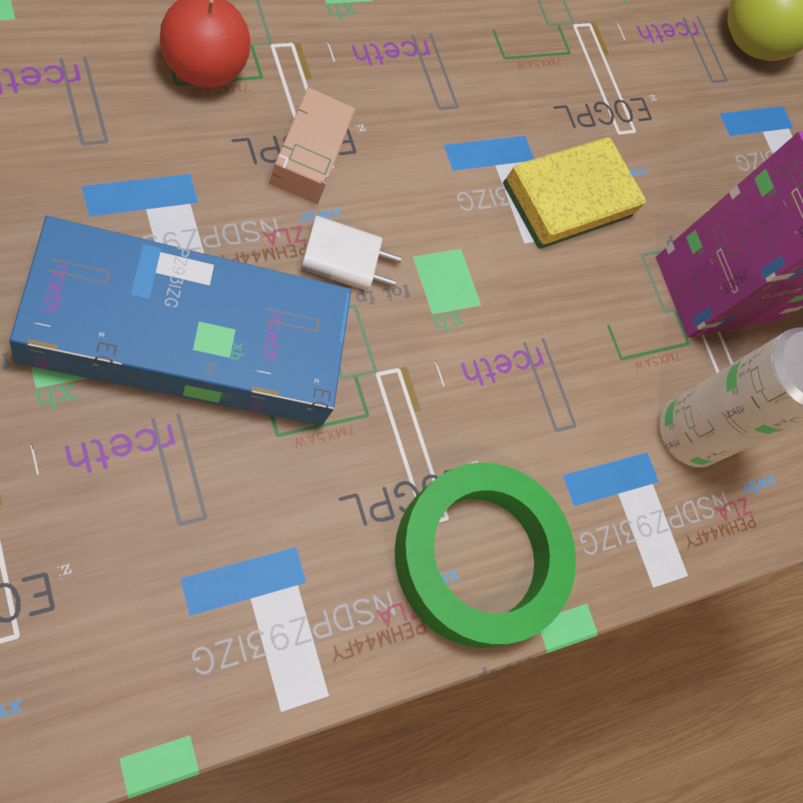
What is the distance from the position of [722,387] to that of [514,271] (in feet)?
0.554

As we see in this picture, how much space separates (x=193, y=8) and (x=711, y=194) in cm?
42.1

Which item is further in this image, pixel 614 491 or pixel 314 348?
pixel 614 491

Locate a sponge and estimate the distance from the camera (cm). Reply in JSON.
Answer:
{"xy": [573, 192], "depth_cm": 69.3}

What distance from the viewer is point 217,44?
0.615 m

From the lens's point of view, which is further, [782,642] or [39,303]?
[782,642]

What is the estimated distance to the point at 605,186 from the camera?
703mm

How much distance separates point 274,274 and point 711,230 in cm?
30.7

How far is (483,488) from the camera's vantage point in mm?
594

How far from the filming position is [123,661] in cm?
52.3

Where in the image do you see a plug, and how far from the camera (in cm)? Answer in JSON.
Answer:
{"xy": [344, 254], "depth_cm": 63.2}

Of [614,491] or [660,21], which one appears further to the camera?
[660,21]

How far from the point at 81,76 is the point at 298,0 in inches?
6.92

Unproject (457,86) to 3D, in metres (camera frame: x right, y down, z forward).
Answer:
(0.043, -0.241, 0.725)

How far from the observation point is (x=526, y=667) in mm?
1391

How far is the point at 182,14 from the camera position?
0.612m

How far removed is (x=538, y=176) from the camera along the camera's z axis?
2.257ft

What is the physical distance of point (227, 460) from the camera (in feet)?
1.893

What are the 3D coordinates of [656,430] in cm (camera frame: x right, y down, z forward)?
(18.1, 2.1, 67.4)
